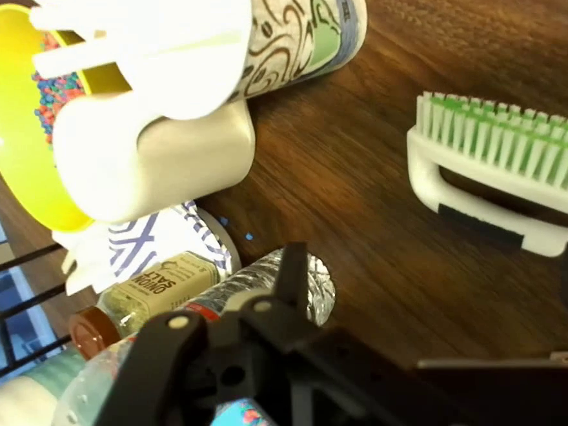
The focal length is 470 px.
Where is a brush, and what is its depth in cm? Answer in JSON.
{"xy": [555, 160], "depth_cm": 20.6}
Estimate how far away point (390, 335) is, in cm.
33.1
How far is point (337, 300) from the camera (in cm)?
34.8
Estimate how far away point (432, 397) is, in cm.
7.6
